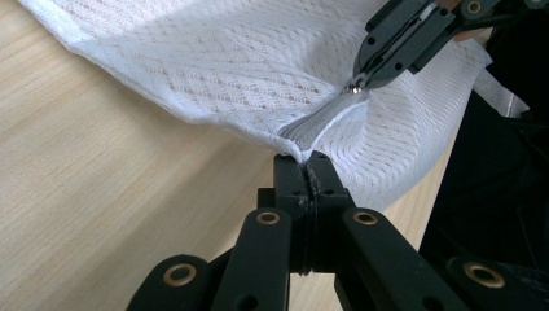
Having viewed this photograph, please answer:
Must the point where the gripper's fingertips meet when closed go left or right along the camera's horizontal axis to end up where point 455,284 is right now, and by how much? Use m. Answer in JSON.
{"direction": "right", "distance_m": 0.025}

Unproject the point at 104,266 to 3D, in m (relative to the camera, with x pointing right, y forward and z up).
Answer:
(-0.067, 0.110, -0.043)

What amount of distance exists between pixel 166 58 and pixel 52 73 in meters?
0.05

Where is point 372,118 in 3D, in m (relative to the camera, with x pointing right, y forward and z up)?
(0.055, 0.160, 0.021)

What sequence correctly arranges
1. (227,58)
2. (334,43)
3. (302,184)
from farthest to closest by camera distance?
(334,43) > (227,58) > (302,184)

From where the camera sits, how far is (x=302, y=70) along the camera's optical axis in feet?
0.49

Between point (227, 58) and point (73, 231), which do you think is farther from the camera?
point (227, 58)

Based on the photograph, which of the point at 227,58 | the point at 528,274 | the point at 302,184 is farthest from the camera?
the point at 528,274

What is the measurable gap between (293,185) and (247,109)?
1.89 inches

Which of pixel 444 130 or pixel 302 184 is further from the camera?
pixel 444 130

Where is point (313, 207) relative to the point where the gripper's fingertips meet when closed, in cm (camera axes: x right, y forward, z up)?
(0.2, -3.4, -0.7)

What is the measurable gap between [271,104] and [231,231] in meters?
0.06

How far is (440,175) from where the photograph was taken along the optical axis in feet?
0.65

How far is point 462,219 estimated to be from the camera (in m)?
0.30

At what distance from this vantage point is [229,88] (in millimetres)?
124

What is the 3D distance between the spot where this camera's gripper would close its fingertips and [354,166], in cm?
3.8

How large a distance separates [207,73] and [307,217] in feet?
0.27

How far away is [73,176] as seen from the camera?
0.12 meters

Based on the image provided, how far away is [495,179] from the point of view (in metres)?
0.31

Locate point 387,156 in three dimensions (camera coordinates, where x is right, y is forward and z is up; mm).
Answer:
(60, 150, 0)

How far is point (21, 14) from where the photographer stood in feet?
0.42

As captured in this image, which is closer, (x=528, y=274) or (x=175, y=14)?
(x=175, y=14)

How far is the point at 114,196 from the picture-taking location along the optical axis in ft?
0.39

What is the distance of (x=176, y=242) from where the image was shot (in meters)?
0.12

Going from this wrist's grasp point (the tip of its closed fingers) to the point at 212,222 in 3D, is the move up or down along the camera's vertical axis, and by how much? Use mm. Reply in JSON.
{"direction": "down", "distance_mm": 24}

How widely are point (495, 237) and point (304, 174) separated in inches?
12.30
